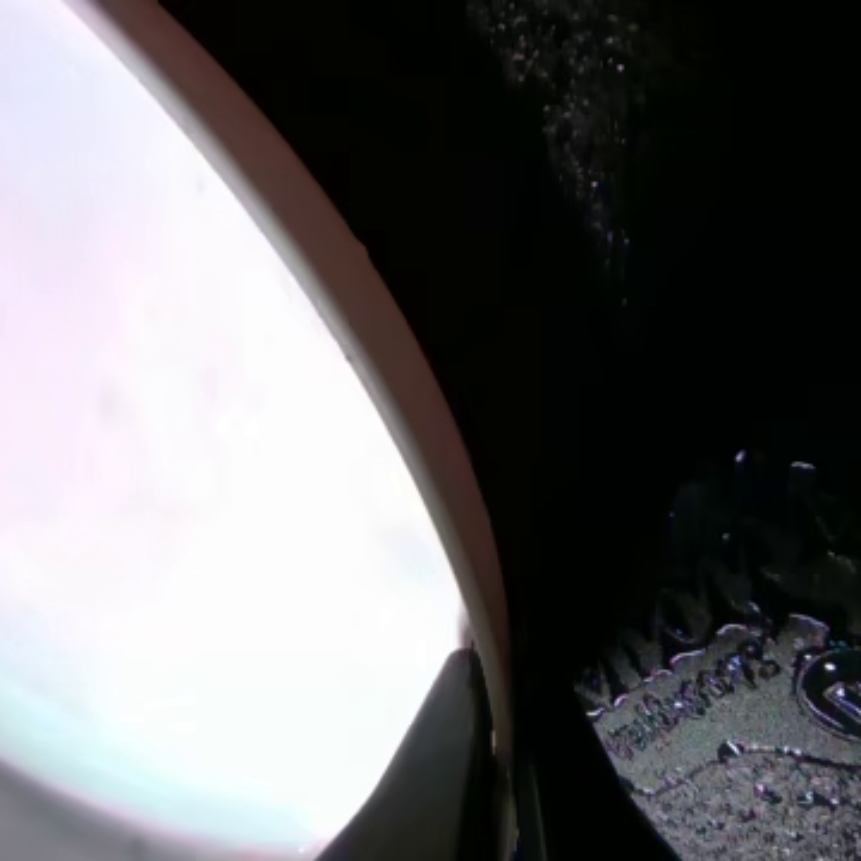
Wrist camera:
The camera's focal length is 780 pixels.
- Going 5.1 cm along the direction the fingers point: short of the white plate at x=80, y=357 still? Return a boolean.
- false
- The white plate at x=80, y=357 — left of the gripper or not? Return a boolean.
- true
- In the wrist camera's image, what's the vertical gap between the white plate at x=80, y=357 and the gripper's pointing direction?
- Jog 3.7 cm up.
